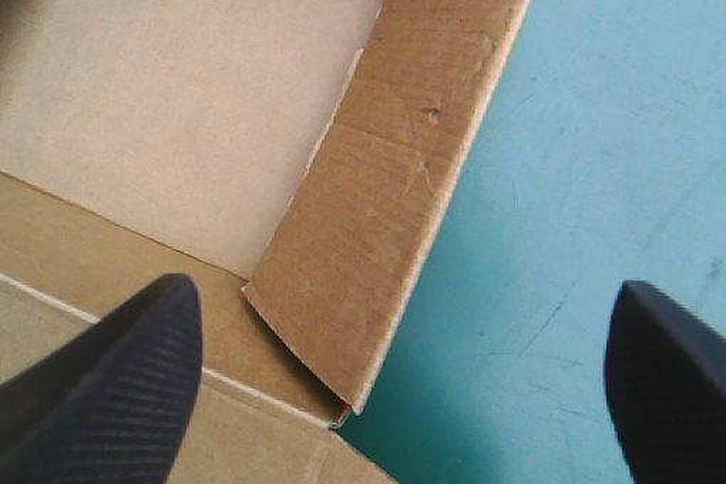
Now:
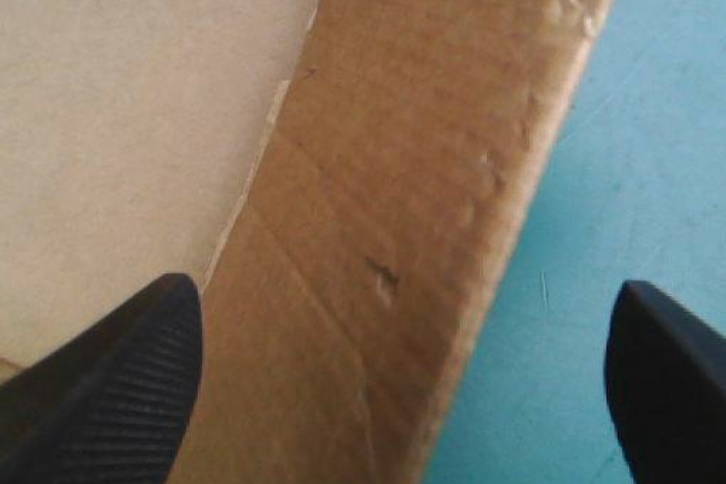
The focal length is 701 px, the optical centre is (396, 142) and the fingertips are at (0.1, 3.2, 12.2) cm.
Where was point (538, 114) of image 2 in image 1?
[513, 14]
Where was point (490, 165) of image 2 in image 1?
[490, 41]
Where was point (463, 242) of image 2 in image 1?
[477, 76]
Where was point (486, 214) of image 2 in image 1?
[487, 62]
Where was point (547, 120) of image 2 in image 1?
[517, 16]
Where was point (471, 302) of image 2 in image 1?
[480, 100]
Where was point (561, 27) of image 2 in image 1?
out of view
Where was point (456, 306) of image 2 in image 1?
[473, 104]
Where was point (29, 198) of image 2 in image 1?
[177, 130]
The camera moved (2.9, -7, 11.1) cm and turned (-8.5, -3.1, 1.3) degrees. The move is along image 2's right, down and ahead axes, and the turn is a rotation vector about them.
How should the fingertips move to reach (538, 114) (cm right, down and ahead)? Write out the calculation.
In image 1: (513, 14)
Lens distortion: small
Without the rotation = (513, 14) rotated by (8.5, 3.1, -1.3) degrees = (554, -103)
Parallax in y = -103 - 114 = -217 px
Pixels from centre = -103 - 142 = -245 px
Depth = (focal length × move down - pixels from centre × move ahead) / parallax = (701 × (-7) - (-245) × 11.1) / (-217) = (-4907 - (-2719.5)) / (-217) = -2187.5 / (-217) = 10.1 cm
Right of the camera = (x - centre x) × depth / focal length = (538 - 396) × 10.1 / 701 = 2.0 cm
Down from the camera = (y - centre y) × depth / focal length = (114 - 142) × 10.1 / 701 = -0.4 cm
Offset = (right, down, depth) - fingertips = (2.0, -0.4, 10.1) - (0.1, 3.2, 12.2) = (1.9, -3.6, -2.1) cm
Is that point where the fingertips would close? no
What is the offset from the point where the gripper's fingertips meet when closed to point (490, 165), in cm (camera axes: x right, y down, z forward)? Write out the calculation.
In image 1: (490, 41)
Lens distortion: small
Without the rotation = (490, 41) rotated by (8.5, 3.1, -1.3) degrees = (529, -72)
Parallax in y = -72 - 165 = -237 px
Pixels from centre = -72 - 142 = -214 px
Depth = (focal length × move down - pixels from centre × move ahead) / parallax = (701 × (-7) - (-214) × 11.1) / (-237) = (-4907 - (-2375.4)) / (-237) = -2531.6 / (-237) = 10.7 cm
Right of the camera = (x - centre x) × depth / focal length = (490 - 396) × 10.7 / 701 = 1.4 cm
Down from the camera = (y - centre y) × depth / focal length = (165 - 142) × 10.7 / 701 = 0.4 cm
Offset = (right, down, depth) - fingertips = (1.4, 0.4, 10.7) - (0.1, 3.2, 12.2) = (1.3, -2.8, -1.5) cm
Is that point where the fingertips would close? no
